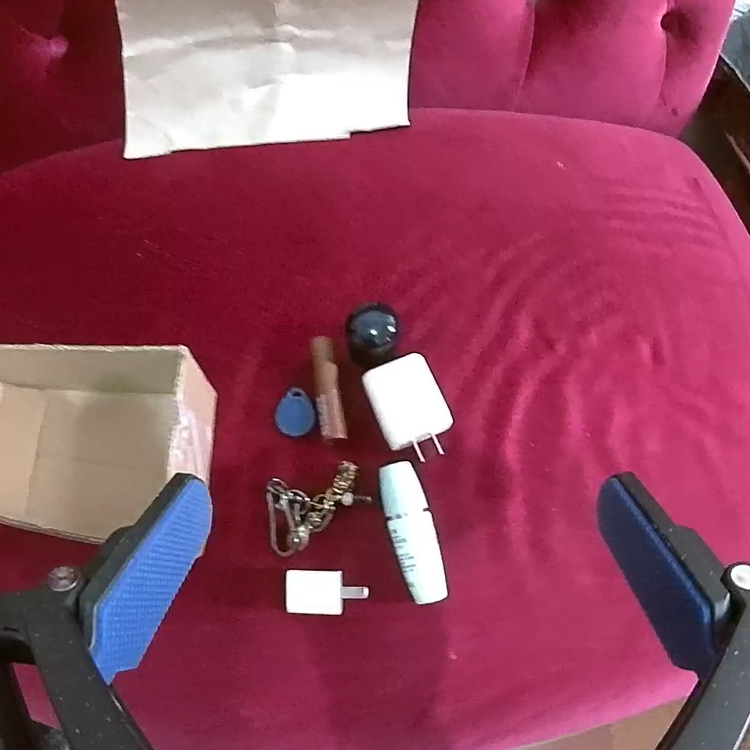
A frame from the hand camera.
If the pale bottle @ x=413, y=534 and the blue key fob swapped places, would the pale bottle @ x=413, y=534 end up farther left in the picture?
yes
To put a marker next to the blue key fob on the side farthest from the pale bottle @ x=413, y=534, should it go on the right or left of the blue key fob in the photo?
left
If a spotlight crossed the photo starting at the left edge, would it light the empty cardboard box @ x=71, y=437 before or after lighting the centre?
before
